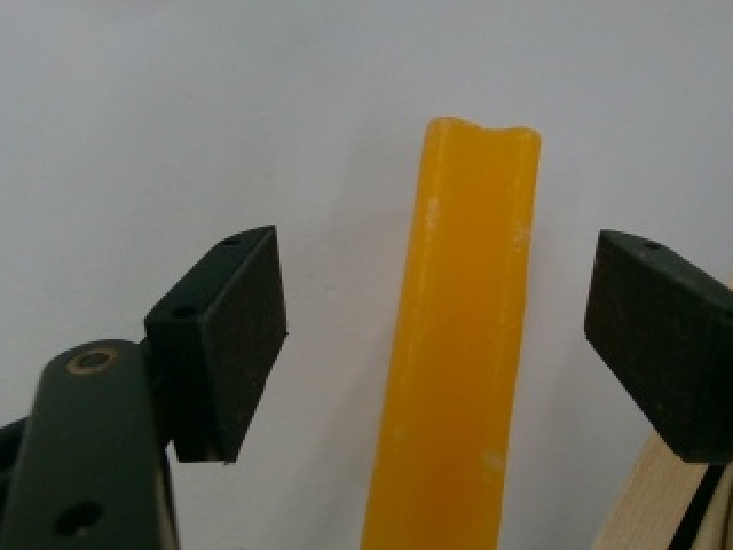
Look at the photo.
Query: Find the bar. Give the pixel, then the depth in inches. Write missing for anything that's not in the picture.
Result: [468, 344], 4.5 inches
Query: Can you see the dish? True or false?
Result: false
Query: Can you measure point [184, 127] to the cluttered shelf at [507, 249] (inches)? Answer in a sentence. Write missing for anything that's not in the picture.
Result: missing
